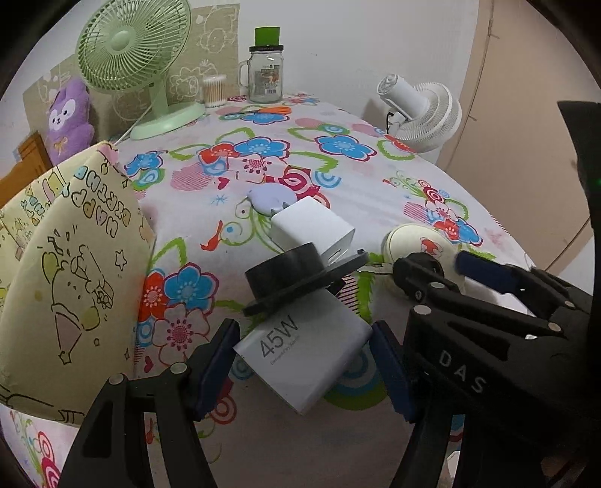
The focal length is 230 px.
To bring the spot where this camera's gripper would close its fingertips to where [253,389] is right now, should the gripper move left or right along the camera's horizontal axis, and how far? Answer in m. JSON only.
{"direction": "left", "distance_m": 0.027}

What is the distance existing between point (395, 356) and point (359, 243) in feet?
0.355

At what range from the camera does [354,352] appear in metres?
0.103

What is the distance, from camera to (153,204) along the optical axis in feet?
0.638

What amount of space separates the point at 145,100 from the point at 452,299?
2.161ft

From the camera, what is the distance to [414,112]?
54.2cm

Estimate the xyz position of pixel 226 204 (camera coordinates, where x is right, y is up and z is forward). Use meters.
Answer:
(-0.068, 0.052, 0.195)

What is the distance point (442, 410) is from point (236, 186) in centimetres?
22.9

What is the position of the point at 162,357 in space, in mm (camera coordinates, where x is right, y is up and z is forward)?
(-85, -58, 114)

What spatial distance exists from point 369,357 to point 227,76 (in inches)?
25.18

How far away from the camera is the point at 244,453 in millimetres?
87

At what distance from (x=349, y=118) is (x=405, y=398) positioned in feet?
1.465

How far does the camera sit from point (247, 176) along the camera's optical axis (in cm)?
22.3

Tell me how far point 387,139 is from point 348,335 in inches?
13.39

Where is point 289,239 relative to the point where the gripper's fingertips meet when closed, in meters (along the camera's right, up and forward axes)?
(-0.009, 0.050, 0.022)

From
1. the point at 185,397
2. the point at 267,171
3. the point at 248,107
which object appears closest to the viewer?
the point at 185,397

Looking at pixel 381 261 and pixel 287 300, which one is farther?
pixel 381 261

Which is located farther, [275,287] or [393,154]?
[393,154]

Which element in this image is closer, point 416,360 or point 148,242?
point 416,360

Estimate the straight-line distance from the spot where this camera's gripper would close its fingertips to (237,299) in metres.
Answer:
0.044

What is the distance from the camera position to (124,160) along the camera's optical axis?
0.262 metres

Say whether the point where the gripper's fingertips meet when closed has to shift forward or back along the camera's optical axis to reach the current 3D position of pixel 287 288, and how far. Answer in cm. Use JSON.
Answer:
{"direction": "back", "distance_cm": 2.7}

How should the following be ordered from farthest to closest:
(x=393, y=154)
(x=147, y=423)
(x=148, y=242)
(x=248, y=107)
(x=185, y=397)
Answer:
(x=248, y=107)
(x=393, y=154)
(x=148, y=242)
(x=147, y=423)
(x=185, y=397)

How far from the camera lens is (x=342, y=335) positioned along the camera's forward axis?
106mm

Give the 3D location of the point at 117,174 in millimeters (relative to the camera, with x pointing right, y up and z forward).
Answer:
(-118, 56, 103)

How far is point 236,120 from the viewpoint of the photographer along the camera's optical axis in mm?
338

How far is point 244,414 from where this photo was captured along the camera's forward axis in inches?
3.98
